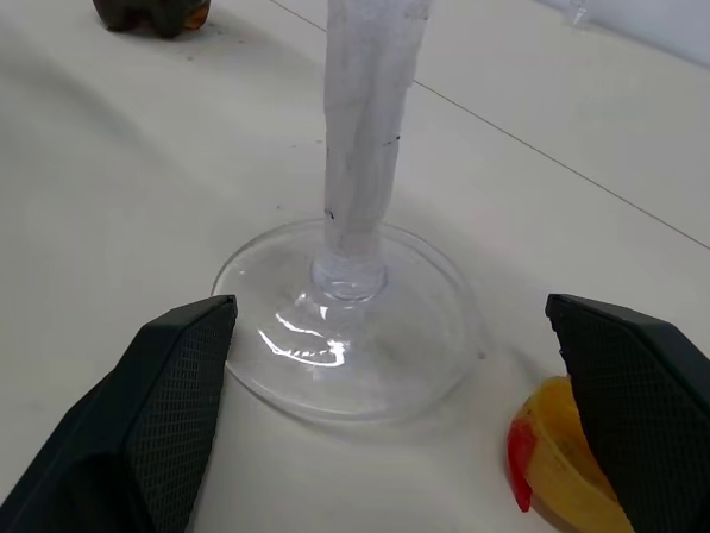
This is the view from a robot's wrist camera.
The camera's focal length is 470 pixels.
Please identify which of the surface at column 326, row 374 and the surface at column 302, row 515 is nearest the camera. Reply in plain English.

The surface at column 302, row 515 is closer.

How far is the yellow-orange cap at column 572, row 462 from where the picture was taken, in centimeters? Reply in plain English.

Depth: 9.3 centimeters.

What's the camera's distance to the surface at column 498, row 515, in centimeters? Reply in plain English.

That's 9.2 centimeters.

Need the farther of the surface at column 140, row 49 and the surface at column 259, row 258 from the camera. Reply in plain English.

The surface at column 140, row 49, it's more distant.

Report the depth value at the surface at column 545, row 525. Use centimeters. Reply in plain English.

The camera is 9.1 centimeters from the surface at column 545, row 525.

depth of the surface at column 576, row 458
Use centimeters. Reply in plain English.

I'd estimate 9.3 centimeters.

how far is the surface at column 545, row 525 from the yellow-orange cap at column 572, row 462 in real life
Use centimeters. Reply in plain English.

My estimate is 1.3 centimeters.

